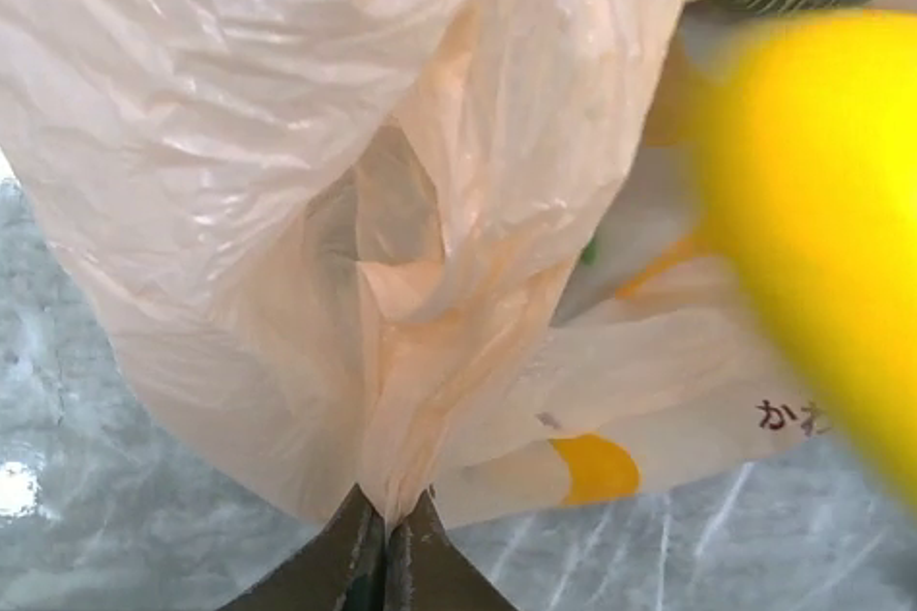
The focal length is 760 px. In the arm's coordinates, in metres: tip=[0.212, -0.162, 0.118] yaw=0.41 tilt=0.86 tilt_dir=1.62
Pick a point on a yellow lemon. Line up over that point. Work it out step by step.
Yellow lemon: pixel (875, 144)
Where the gripper would land: (287, 426)
Offset right in the picture ≈ 0.035 m
Offset up in the picture ≈ 0.055 m
Picture right, in the arm's axes = (cos(yaw), sin(yaw)) = (cos(0.41), sin(0.41)) = (0.917, 0.399)
Picture up, in the arm's axes = (-sin(yaw), cos(yaw)) = (-0.399, 0.917)
Move = offset right × picture right + offset up × picture up = 0.035 × (0.917, 0.399) + 0.055 × (-0.399, 0.917) = (0.010, 0.064) m
Target = tip + move = (0.212, -0.162) + (0.010, 0.064) = (0.222, -0.098) m
Length of the move = √(0.010² + 0.064²) = 0.065 m
Already lined up (within 0.02 m)? 0.065 ≥ 0.02, so no
